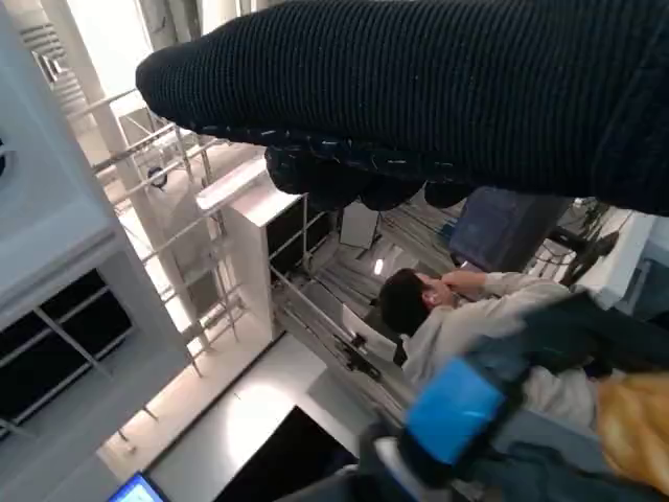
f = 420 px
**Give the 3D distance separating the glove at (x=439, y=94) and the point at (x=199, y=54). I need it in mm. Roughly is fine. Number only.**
43

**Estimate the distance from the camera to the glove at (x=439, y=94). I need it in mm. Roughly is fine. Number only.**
57

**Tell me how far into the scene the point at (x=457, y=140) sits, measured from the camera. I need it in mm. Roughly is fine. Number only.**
59

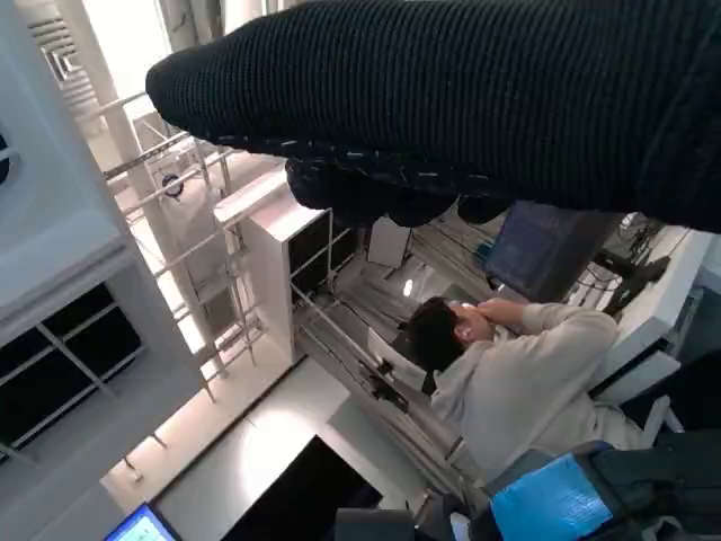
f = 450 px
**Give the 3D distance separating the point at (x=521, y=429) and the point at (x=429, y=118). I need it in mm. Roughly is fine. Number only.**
1182

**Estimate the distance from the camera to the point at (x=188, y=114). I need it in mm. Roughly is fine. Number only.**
82

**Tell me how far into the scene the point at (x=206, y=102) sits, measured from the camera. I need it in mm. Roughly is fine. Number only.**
79

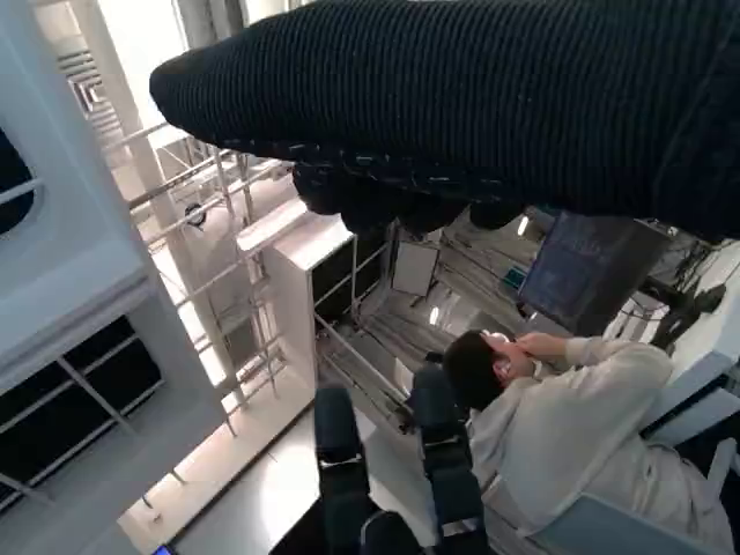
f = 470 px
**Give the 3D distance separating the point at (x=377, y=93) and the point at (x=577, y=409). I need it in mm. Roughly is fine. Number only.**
1072

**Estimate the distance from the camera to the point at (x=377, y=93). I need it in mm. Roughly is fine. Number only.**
70

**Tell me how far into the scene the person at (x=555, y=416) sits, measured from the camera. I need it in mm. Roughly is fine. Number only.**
1008

